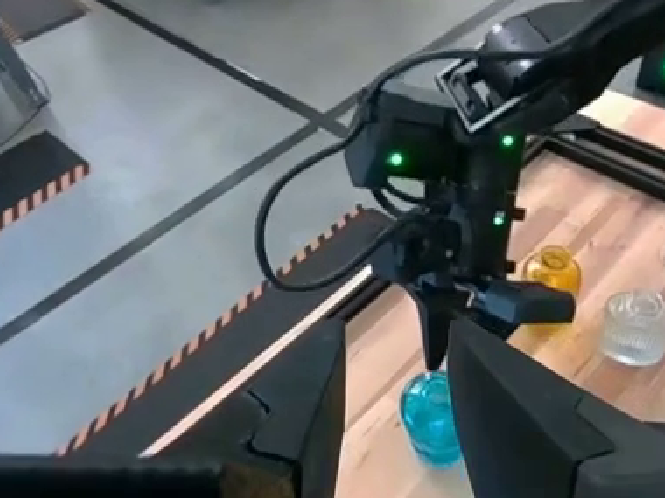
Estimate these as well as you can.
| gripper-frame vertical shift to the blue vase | down: 9.6 in |
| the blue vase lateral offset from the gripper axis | right: 2.1 in |
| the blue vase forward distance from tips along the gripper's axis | 12.7 in |
